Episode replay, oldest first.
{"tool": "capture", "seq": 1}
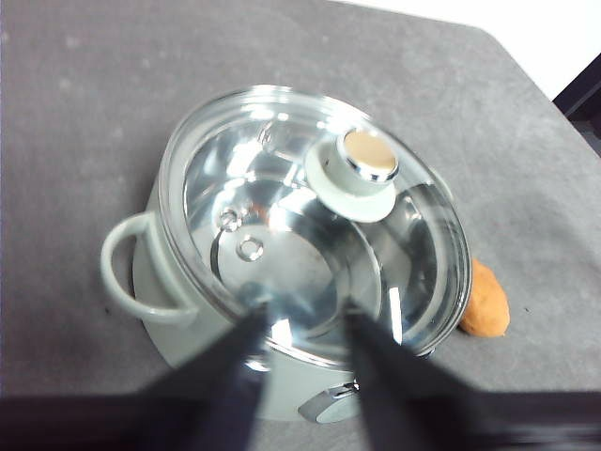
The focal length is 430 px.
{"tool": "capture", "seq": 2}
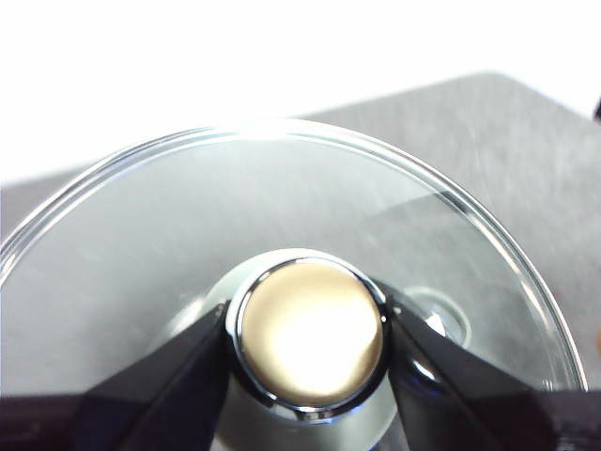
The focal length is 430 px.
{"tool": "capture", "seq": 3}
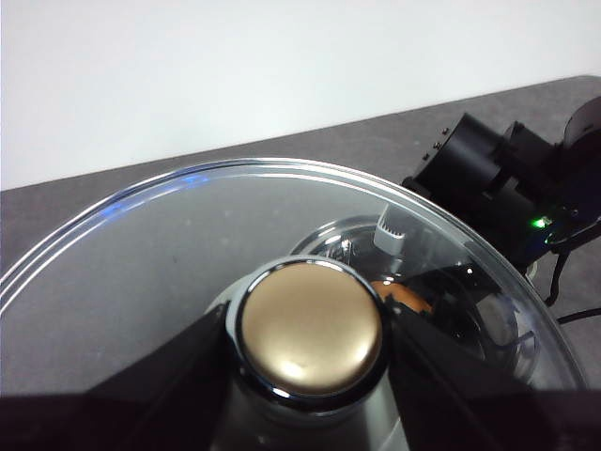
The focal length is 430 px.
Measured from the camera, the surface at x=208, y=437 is 4 inches away.
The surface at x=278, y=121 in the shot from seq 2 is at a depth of 9 inches.
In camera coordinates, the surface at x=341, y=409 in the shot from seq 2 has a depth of 4 inches.
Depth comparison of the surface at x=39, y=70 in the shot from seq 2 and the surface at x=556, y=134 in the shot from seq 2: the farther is the surface at x=556, y=134 in the shot from seq 2.
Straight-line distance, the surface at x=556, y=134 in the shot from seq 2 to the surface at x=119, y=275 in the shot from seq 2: 31 inches.
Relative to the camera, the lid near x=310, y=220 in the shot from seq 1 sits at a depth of 18 inches.
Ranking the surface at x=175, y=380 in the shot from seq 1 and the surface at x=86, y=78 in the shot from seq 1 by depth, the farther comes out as the surface at x=86, y=78 in the shot from seq 1.
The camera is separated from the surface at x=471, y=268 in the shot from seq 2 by 21 inches.
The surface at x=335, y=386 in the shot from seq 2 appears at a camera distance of 4 inches.
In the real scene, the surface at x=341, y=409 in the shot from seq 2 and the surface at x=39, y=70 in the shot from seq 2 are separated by 24 inches, point to point.
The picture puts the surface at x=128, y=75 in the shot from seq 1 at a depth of 20 inches.
